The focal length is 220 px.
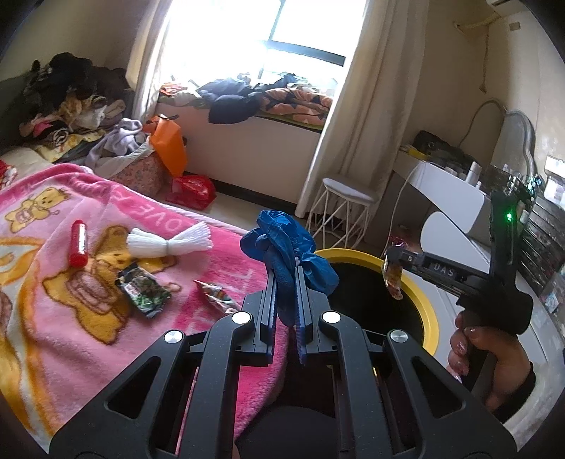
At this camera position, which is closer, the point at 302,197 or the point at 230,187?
the point at 302,197

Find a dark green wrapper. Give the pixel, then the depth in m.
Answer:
(143,291), 0.226 m

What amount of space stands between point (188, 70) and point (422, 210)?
2.473m

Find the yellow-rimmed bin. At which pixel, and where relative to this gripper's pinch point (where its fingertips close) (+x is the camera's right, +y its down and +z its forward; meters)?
(353, 254), offset (0.140, 0.024, 0.281)

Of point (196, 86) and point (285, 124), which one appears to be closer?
point (285, 124)

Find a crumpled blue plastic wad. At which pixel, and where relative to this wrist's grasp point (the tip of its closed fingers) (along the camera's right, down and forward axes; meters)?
[286,244], offset (0.002, -0.024, -0.006)

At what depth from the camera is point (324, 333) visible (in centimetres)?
7.3

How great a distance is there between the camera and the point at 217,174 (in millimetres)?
1622

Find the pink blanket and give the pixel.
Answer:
(53, 318)

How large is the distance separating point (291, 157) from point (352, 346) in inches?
58.77

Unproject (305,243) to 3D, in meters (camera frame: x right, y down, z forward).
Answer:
(0.015, 0.012, 0.145)

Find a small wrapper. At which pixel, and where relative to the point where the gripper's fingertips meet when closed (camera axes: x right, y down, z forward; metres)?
(215, 295), offset (-0.084, 0.054, 0.126)

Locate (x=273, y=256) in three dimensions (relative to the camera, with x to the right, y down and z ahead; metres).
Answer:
(-0.005, 0.017, 0.119)

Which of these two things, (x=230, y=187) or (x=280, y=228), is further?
(x=230, y=187)

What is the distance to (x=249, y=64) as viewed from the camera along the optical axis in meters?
1.769

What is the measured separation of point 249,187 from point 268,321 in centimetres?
160.9

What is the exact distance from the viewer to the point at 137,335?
0.594ft

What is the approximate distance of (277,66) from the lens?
1.769m

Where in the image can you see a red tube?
(78, 243)

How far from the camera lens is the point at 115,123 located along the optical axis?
117.4cm

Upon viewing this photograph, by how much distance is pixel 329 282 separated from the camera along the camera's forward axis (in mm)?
129

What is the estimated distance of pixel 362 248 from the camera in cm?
148.3

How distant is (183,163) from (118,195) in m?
1.206
